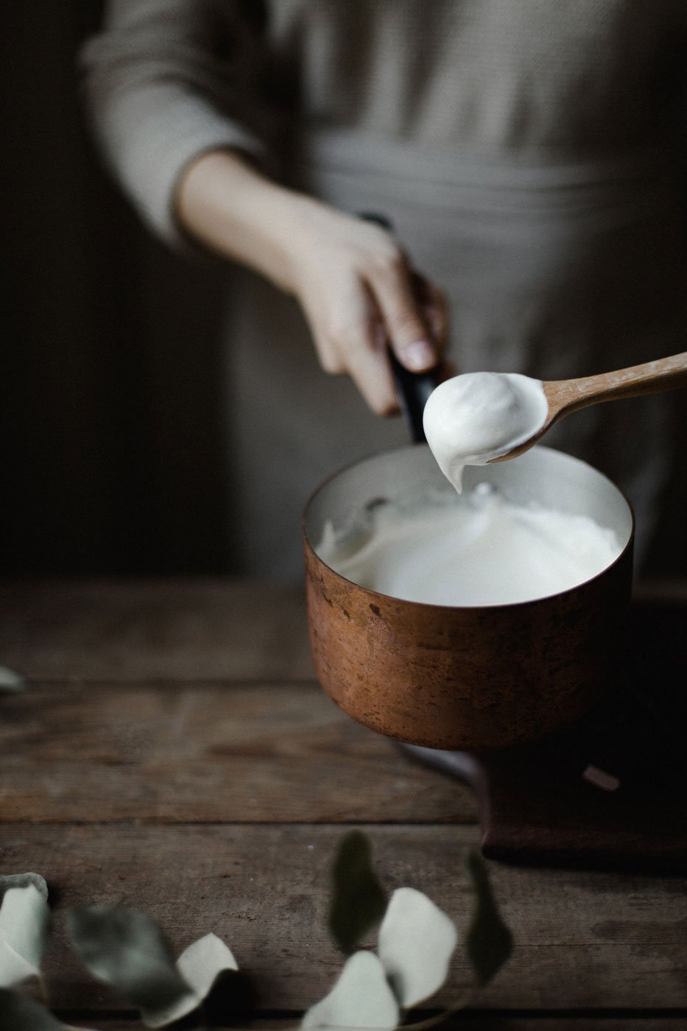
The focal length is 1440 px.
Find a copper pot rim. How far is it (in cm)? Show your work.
Position in the image: (459, 607)
Opposite edges: (301, 533), (623, 558)
Apparent size = √((623 − 301)² + (558 − 533)²) = 323 px
True size ≈ 15.3 cm
Depth = focal length × true size ÷ apparent size = 1440 × 15.3 ÷ 323 = 68.2 cm
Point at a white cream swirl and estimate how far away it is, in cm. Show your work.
Position in the image: (481, 419)
Opposite edges: (429, 445), (543, 386)
Apparent size = √((543 − 429)² + (445 − 386)²) = 128 px
True size ≈ 6.2 cm
Depth = focal length × true size ÷ apparent size = 1440 × 6.2 ÷ 128 = 69.8 cm
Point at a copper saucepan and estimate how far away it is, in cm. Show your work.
Position in the image: (467, 642)
Opposite edges: (309, 630), (628, 602)
Apparent size = √((628 − 309)² + (630 − 602)²) = 320 px
True size ≈ 15.4 cm
Depth = focal length × true size ÷ apparent size = 1440 × 15.4 ÷ 320 = 69.3 cm
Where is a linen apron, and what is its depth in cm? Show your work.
Position in the image: (504, 317)
Opposite edges: (229, 409), (684, 252)
Apparent size = √((684 − 229)² + (409 − 252)²) = 481 px
True size ≈ 35.7 cm
Depth = focal length × true size ÷ apparent size = 1440 × 35.7 ÷ 481 = 106.9 cm
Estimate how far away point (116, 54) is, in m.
1.00
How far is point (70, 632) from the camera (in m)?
0.93
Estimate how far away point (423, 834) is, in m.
0.76
